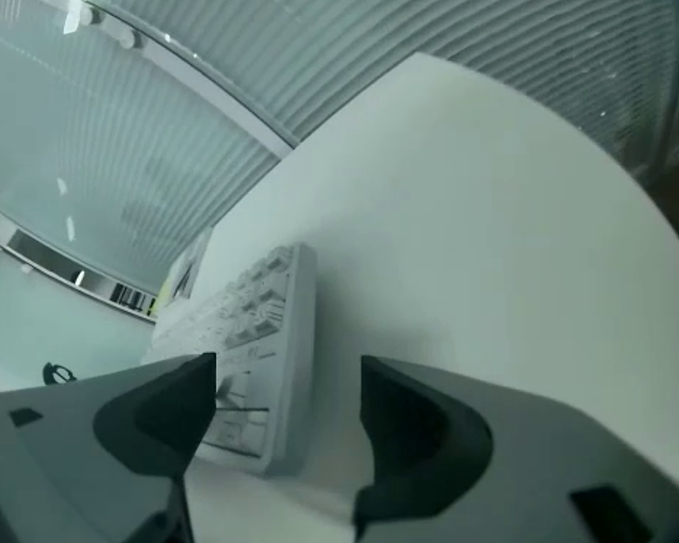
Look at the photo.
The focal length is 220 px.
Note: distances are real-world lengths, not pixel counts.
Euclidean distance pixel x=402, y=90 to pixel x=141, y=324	81 inches
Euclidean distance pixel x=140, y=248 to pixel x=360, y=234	31 inches
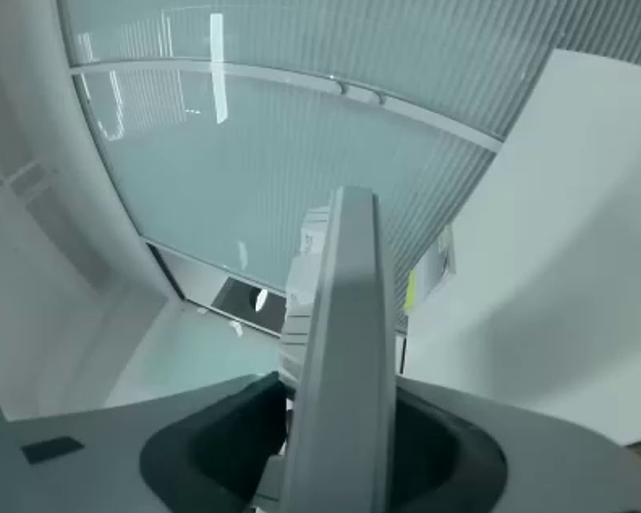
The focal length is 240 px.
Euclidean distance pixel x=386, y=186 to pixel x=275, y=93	9 inches
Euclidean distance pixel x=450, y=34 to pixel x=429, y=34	1 inch
